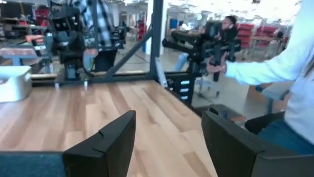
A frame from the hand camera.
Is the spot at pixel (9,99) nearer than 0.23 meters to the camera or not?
no
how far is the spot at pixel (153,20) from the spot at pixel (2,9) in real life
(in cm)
452.6
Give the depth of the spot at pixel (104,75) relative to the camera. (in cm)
76.1
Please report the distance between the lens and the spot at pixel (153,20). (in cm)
75.1
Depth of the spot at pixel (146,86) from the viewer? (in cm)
73.8
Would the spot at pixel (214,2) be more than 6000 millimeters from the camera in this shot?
no
